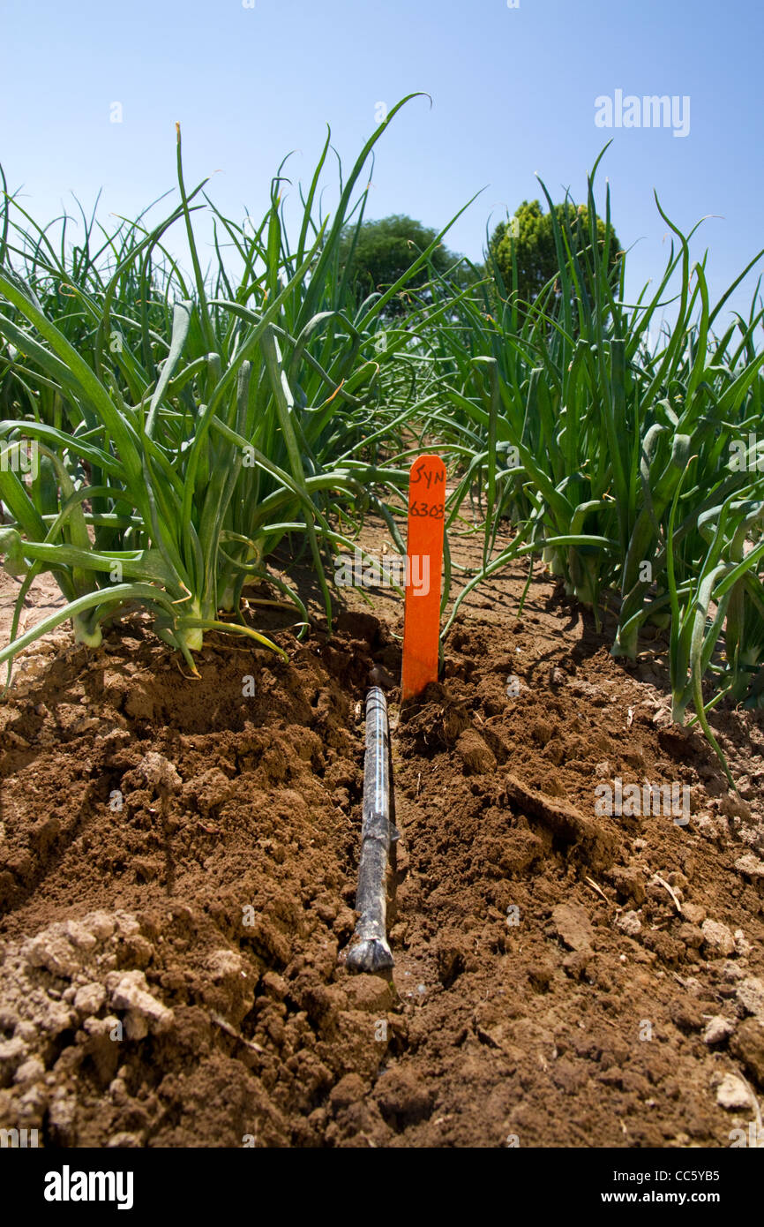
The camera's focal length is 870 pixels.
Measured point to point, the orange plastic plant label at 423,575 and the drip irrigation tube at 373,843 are 23.5 cm apart.
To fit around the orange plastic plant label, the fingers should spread 2.9 cm.
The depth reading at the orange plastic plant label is 72.7 cm.
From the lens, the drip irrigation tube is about 59.7 cm away.
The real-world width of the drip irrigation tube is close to 2.0 cm.
